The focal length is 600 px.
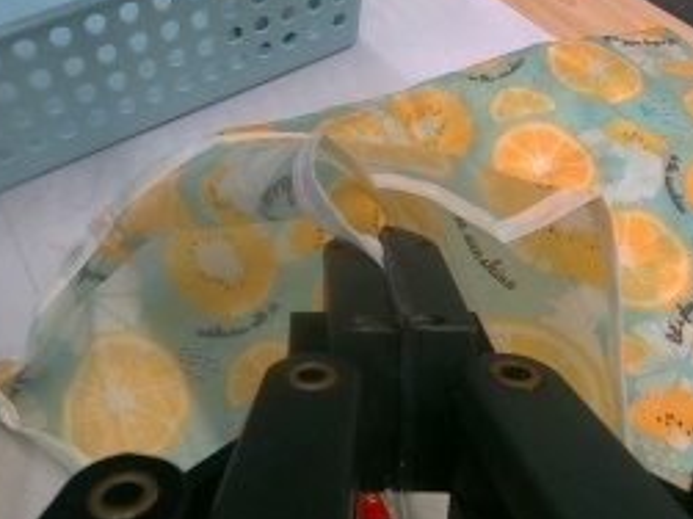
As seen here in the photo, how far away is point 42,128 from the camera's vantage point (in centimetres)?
26.0

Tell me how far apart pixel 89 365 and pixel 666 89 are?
0.299 meters

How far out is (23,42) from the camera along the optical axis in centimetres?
22.5

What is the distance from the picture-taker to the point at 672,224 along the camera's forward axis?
26.0cm

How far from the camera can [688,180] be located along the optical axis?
272 millimetres

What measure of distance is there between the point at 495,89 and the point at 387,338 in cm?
24.6

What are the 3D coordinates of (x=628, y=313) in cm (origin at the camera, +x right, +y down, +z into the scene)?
(11.0, 2.1, 24.1)

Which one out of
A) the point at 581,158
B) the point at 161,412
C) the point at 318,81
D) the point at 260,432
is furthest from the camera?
the point at 318,81

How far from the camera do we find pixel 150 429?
21.2cm

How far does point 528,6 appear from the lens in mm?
390

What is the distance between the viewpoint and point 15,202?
0.274 metres

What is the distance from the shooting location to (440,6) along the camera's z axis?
35.6cm

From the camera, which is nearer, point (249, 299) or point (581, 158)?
point (249, 299)

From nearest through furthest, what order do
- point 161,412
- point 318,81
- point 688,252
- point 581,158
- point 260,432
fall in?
point 260,432, point 161,412, point 688,252, point 581,158, point 318,81

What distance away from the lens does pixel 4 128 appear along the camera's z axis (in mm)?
249

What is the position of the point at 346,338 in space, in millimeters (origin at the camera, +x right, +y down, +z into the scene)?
(0, 11, 83)

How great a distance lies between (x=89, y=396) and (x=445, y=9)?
0.940 feet

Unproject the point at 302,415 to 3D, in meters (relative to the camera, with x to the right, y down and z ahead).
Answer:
(-0.005, 0.017, 0.066)

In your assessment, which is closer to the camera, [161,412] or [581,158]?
[161,412]

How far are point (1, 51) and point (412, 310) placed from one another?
21.5 cm

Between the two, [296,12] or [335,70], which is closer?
[296,12]

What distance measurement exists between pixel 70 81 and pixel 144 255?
0.092 meters

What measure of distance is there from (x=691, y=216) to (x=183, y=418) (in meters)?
0.225
